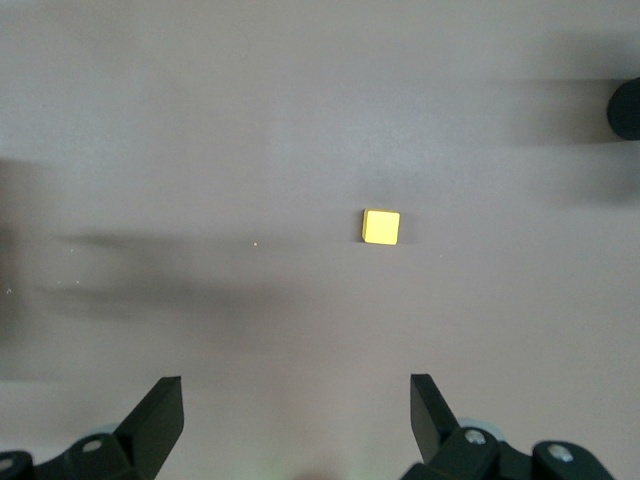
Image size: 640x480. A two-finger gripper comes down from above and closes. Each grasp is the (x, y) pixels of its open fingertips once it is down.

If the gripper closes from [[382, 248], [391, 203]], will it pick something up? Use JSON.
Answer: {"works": true}

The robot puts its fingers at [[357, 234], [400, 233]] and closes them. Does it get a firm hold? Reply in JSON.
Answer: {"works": true}

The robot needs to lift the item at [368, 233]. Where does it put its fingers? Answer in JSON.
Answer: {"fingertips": [[357, 223], [400, 228]]}

